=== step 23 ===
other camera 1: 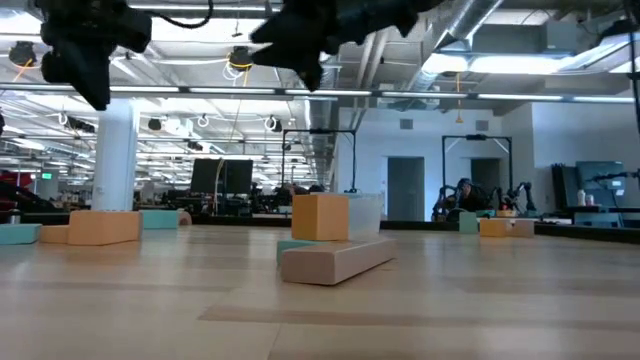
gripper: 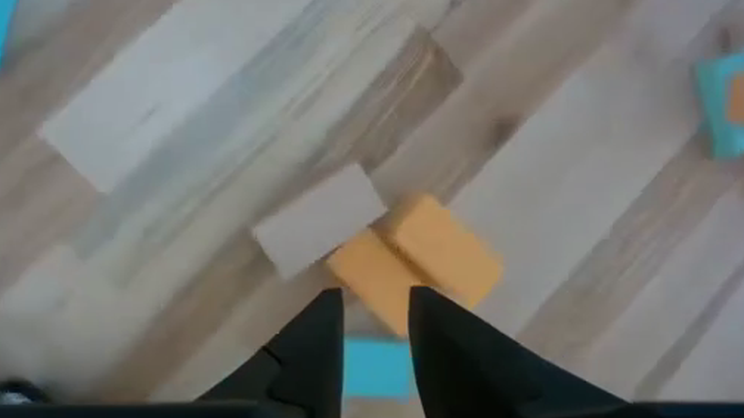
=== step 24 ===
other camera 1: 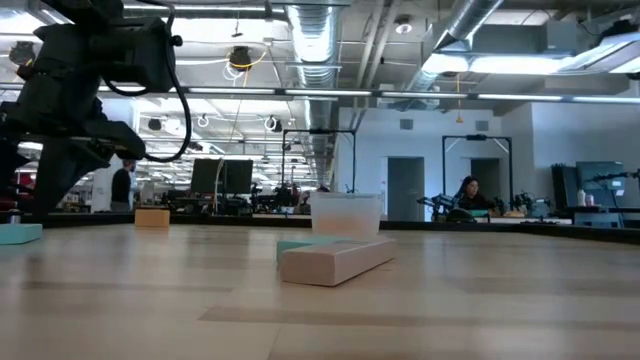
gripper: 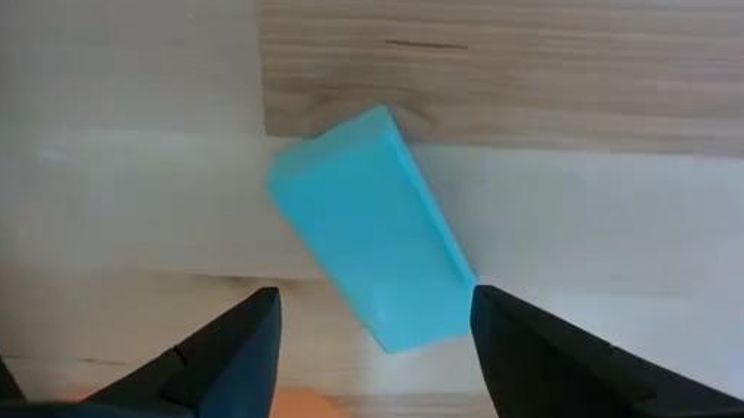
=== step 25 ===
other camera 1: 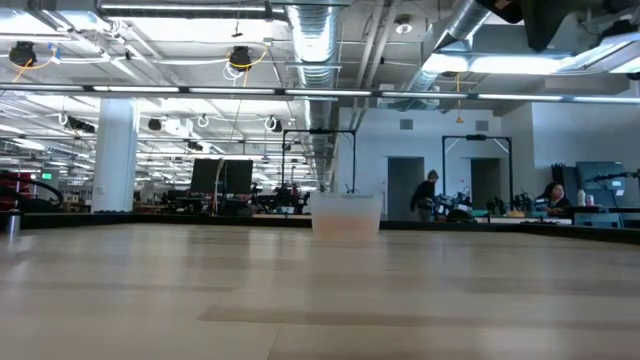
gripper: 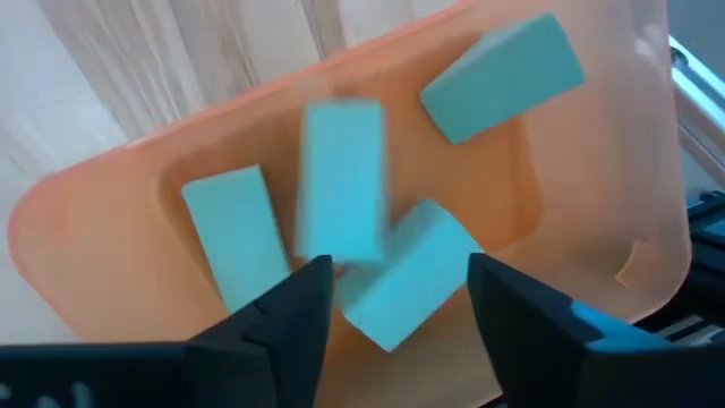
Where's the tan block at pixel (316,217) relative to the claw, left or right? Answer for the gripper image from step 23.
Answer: left
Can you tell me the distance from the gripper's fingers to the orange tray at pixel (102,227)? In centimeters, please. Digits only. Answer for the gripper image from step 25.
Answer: 13.1
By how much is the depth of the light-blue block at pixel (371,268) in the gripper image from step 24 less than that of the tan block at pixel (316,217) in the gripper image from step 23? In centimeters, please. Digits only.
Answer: 11.5
